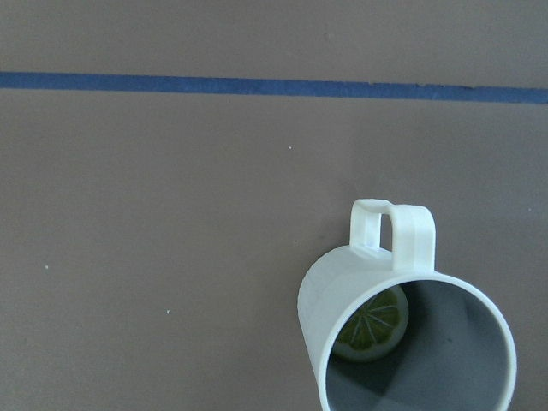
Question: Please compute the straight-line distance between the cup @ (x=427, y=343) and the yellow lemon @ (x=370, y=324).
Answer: Roughly 33 mm.

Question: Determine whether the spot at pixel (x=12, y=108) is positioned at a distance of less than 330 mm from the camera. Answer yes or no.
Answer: Yes.

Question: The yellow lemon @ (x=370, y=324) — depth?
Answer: Roughly 240 mm.

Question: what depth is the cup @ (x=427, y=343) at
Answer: Roughly 227 mm.

